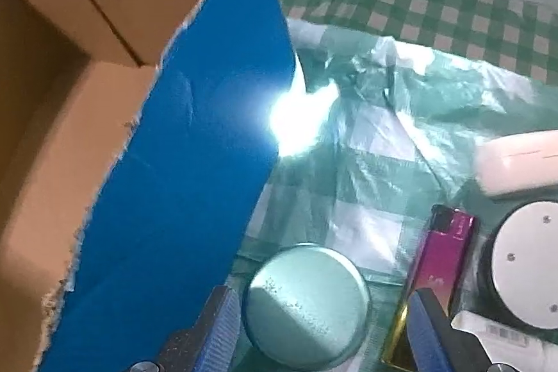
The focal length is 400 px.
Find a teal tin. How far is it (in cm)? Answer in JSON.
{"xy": [306, 304], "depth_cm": 12.2}
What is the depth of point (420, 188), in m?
0.197
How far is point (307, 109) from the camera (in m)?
0.219
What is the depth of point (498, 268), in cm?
15.3
